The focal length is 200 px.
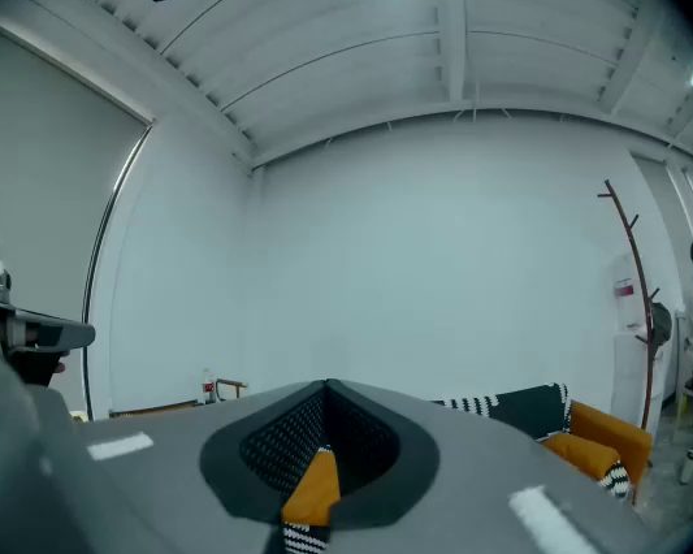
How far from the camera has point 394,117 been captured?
4.436 ft

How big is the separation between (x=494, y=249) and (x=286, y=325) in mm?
1461

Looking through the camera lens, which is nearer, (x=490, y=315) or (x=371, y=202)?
(x=490, y=315)

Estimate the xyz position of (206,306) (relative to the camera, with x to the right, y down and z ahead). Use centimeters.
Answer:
(-95.0, 19.4, 113.5)

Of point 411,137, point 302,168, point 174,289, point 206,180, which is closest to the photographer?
point 174,289

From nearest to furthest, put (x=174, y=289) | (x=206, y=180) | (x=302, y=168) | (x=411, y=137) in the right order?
(x=174, y=289), (x=206, y=180), (x=411, y=137), (x=302, y=168)

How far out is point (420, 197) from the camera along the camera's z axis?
1274mm

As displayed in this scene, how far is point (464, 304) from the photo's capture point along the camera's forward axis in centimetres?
104.9

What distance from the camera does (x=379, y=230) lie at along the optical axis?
1307 mm

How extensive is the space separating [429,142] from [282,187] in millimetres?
1308

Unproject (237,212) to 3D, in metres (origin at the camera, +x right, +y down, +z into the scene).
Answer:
(-0.950, -0.578, 1.541)

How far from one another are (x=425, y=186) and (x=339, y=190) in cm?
63.5

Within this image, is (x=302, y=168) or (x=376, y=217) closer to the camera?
(x=376, y=217)

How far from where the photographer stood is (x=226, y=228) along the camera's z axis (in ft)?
4.61

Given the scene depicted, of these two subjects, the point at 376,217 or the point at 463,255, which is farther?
the point at 376,217

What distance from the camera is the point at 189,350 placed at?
0.95 m

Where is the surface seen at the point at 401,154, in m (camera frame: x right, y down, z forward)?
(0.438, -0.958, 1.395)

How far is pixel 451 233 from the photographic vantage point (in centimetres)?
116.1

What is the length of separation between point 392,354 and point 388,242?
698 millimetres

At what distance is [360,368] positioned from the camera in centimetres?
113.5

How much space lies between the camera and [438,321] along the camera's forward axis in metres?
1.07

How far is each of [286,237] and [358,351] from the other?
102.5 centimetres

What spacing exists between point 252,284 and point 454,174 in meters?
1.75
